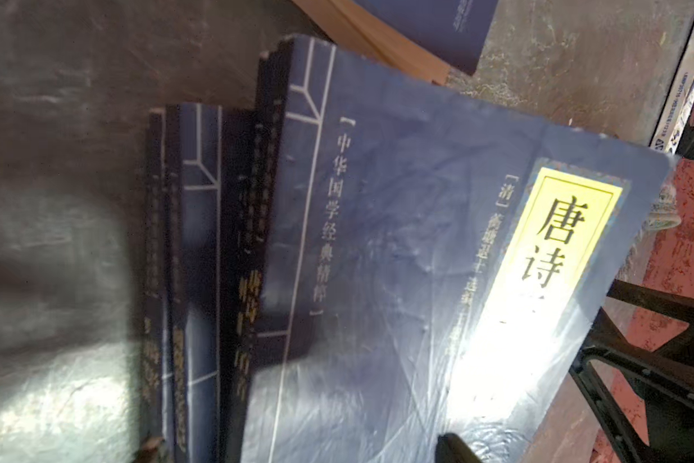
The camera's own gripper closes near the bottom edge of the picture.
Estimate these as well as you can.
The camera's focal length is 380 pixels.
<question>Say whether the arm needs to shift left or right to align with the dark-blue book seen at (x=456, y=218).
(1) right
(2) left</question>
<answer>1</answer>
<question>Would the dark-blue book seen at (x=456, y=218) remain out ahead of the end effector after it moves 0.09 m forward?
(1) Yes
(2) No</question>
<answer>2</answer>
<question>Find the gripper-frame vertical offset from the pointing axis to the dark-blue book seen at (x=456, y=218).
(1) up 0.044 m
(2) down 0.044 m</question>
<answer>1</answer>
